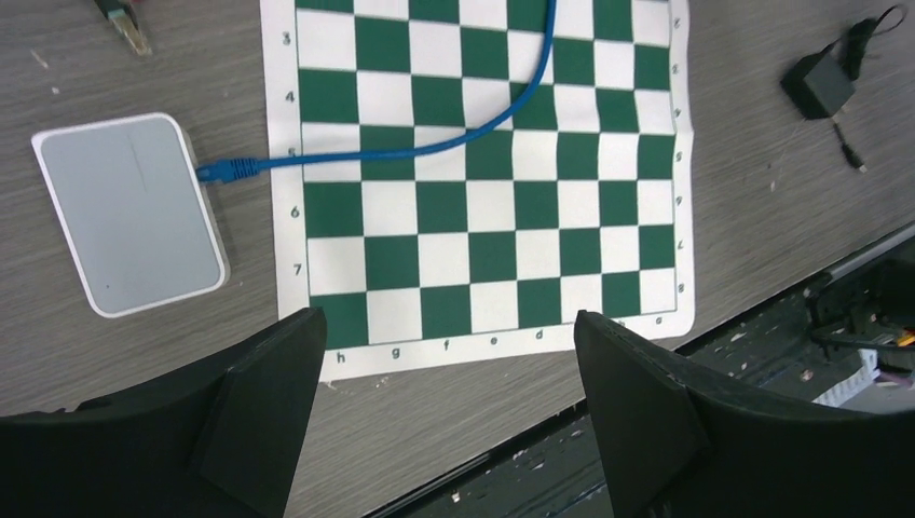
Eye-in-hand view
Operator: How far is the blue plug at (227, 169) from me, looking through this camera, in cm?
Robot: approximately 27 centimetres
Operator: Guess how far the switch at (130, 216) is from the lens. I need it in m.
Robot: approximately 0.25 metres
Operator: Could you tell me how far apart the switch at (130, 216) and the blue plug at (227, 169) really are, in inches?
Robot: approximately 2 inches
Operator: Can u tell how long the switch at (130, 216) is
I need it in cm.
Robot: approximately 10 centimetres
